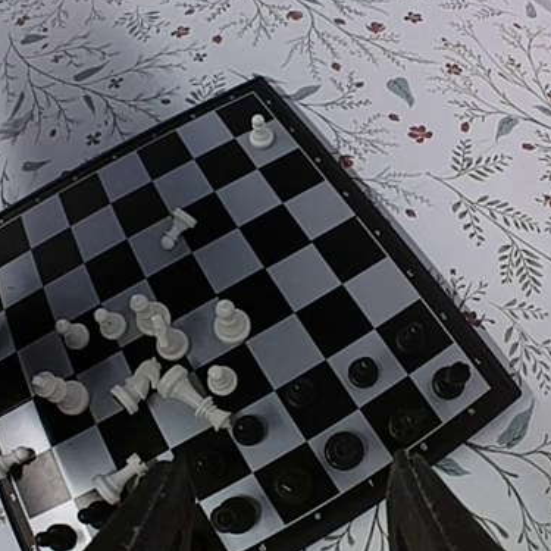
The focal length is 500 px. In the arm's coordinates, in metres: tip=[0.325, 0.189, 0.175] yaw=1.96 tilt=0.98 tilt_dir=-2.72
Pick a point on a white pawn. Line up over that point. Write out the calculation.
White pawn: pixel (74, 334)
Going straight down, the gripper lands at: (303, 488)
Error right in the image ≈ -0.127 m
Error up in the image ≈ 0.081 m
Image right, in the arm's axes = (cos(yaw), sin(yaw)) = (cos(1.96), sin(1.96)) = (-0.379, 0.925)
Image up, in the arm's axes = (-sin(yaw), cos(yaw)) = (-0.925, -0.379)
Move = error right · image right + error up · image up = -0.127 · (-0.379, 0.925) + 0.081 · (-0.925, -0.379) = (-0.027, -0.148) m
Goal = tip + move = (0.325, 0.189) + (-0.027, -0.148) = (0.298, 0.041) m
Distance to move = √((-0.027)² + (-0.148)²) = 0.150 m
Already lined up (within 0.02 m)? 0.150 ≥ 0.02, so no
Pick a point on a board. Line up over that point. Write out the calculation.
Board: pixel (293, 243)
Going straight down, the gripper lands at: (303, 488)
Error right in the image ≈ -0.001 m
Error up in the image ≈ 0.138 m
Image right, in the arm's axes = (cos(yaw), sin(yaw)) = (cos(1.96), sin(1.96)) = (-0.379, 0.925)
Image up, in the arm's axes = (-sin(yaw), cos(yaw)) = (-0.925, -0.379)
Move = error right · image right + error up · image up = -0.001 · (-0.379, 0.925) + 0.138 · (-0.925, -0.379) = (-0.127, -0.053) m
Goal = tip + move = (0.325, 0.189) + (-0.127, -0.053) = (0.198, 0.136) m
Distance to move = √((-0.127)² + (-0.053)²) = 0.138 m
Already lined up (within 0.02 m)? 0.138 ≥ 0.02, so no
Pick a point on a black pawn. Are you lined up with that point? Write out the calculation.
Black pawn: pixel (451, 378)
Going straight down, the gripper lands at: (303, 488)
Error right in the image ≈ 0.076 m
Error up in the image ≈ 0.049 m
Image right, in the arm's axes = (cos(yaw), sin(yaw)) = (cos(1.96), sin(1.96)) = (-0.379, 0.925)
Image up, in the arm's axes = (-sin(yaw), cos(yaw)) = (-0.925, -0.379)
Move = error right · image right + error up · image up = 0.076 · (-0.379, 0.925) + 0.049 · (-0.925, -0.379) = (-0.074, 0.052) m
Goal = tip + move = (0.325, 0.189) + (-0.074, 0.052) = (0.251, 0.241) m
Distance to move = √((-0.074)² + 0.052²) = 0.090 m
Lined up (within 0.02 m)? 0.090 ≥ 0.02, so no
